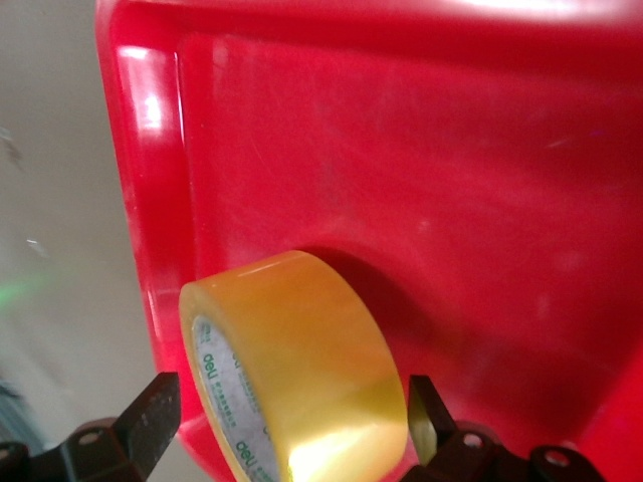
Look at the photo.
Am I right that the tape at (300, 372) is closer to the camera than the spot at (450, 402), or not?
yes
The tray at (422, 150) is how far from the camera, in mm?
138
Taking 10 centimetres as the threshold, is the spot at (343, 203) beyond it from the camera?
yes
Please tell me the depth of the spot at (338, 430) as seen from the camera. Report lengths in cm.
12.2
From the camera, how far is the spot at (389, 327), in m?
0.178
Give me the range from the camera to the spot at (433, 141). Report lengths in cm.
13.4
